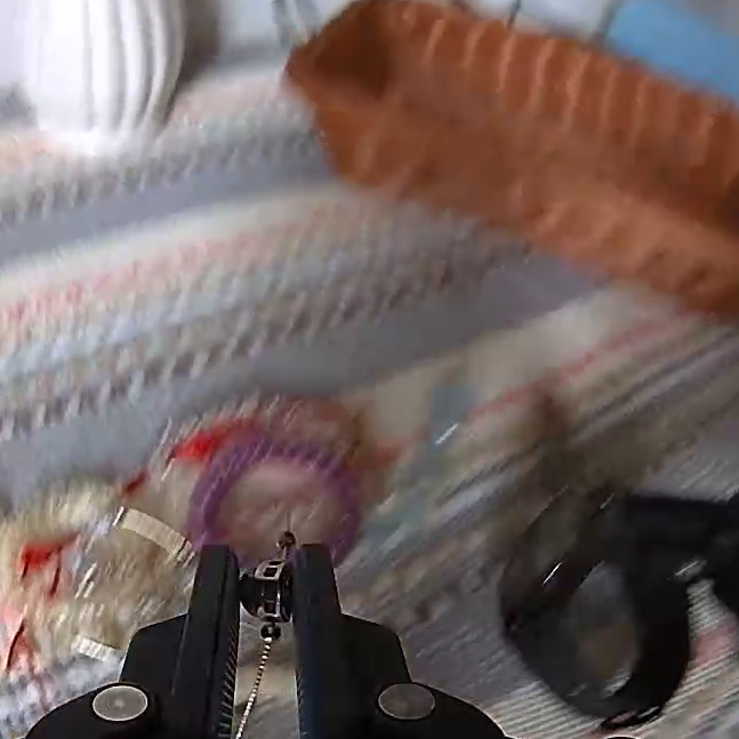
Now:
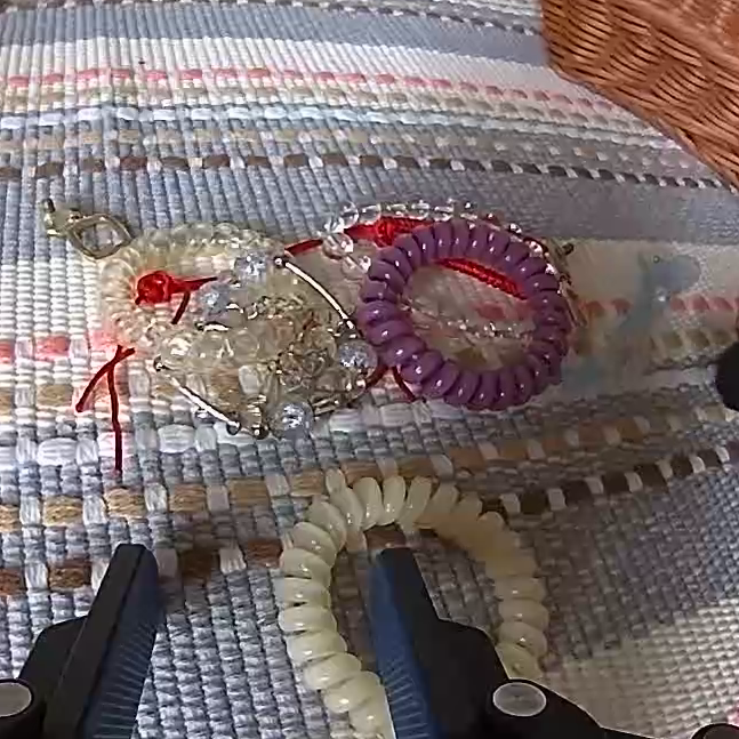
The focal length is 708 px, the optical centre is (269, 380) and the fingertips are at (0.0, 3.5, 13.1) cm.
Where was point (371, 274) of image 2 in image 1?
[194, 499]
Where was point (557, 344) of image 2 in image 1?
[356, 511]
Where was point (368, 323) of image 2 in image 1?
[198, 544]
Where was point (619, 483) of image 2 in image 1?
[428, 610]
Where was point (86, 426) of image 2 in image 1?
[17, 681]
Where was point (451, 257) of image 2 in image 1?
[257, 459]
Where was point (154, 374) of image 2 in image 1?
[53, 630]
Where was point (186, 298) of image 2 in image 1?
[59, 560]
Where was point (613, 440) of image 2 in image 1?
[418, 575]
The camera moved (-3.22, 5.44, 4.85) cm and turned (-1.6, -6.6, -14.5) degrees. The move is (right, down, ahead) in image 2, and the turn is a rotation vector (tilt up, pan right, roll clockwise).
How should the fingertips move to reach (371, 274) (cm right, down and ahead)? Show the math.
Same point in image 1: (194, 499)
Lens distortion: small
Without the rotation = (194, 499) rotated by (1.6, 6.6, 14.5) degrees = (251, 466)
Shift in y = 466 − 274 = 192 px
Pixels from centre = 466 − 380 = 86 px
Depth = (focal length × move down − pixels from centre × move ahead) ÷ shift = (708 × 5.44 − 86 × 4.85) ÷ 192 = (3851.52 − 417.1) ÷ 192 = 3434.42 ÷ 192 = 17.9 cm
Right of the camera = (x − centre x) × depth ÷ focal length = (371 − 269) × 17.9 ÷ 708 = 2.6 cm
Down from the camera = (y − centre y) × depth ÷ focal length = (274 − 380) × 17.9 ÷ 708 = -2.7 cm
Offset = (right, down, depth) − fingertips = (2.6, -2.7, 17.9) − (0.0, 3.5, 13.1) = (2.6, -6.2, 4.8) cm
Would closing now pinch that exact spot? no
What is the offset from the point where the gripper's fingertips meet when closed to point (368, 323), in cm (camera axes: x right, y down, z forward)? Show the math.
Same point in image 1: (198, 544)
Lens distortion: small
Without the rotation = (198, 544) rotated by (1.6, 6.6, 14.5) degrees = (243, 510)
Shift in y = 510 − 323 = 187 px
Pixels from centre = 510 − 380 = 130 px
Depth = (focal length × move down − pixels from centre × move ahead) ÷ shift = (708 × 5.44 − 130 × 4.85) ÷ 187 = (3851.52 − 630.5) ÷ 187 = 3221.02 ÷ 187 = 17.2 cm
Right of the camera = (x − centre x) × depth ÷ focal length = (368 − 269) × 17.2 ÷ 708 = 2.4 cm
Down from the camera = (y − centre y) × depth ÷ focal length = (323 − 380) × 17.2 ÷ 708 = -1.4 cm
Offset = (right, down, depth) − fingertips = (2.4, -1.4, 17.2) − (0.0, 3.5, 13.1) = (2.4, -4.9, 4.1) cm
Would closing now pinch that exact spot? no
